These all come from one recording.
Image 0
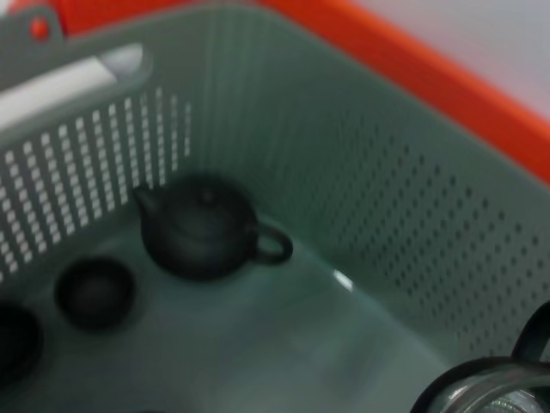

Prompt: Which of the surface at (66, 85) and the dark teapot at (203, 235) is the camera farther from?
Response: surface at (66, 85)

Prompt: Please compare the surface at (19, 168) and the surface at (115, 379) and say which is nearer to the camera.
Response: surface at (19, 168)

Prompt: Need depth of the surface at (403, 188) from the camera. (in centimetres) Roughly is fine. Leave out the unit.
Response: 31

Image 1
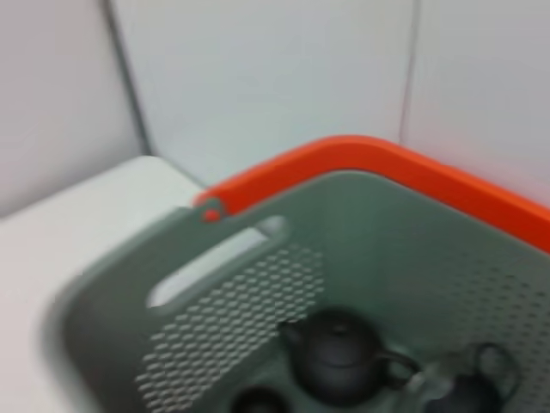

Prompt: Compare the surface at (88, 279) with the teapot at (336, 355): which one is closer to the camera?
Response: surface at (88, 279)

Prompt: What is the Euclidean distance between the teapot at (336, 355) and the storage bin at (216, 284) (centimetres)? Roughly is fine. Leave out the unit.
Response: 11

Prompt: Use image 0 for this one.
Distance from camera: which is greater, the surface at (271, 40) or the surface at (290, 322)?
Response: surface at (290, 322)

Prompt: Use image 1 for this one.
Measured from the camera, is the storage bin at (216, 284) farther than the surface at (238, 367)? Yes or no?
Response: No

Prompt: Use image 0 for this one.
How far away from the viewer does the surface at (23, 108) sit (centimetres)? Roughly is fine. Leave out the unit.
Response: 42

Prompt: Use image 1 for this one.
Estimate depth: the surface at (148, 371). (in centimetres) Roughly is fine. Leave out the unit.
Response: 35

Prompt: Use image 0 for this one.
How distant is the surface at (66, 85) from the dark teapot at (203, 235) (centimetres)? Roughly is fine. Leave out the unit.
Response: 20

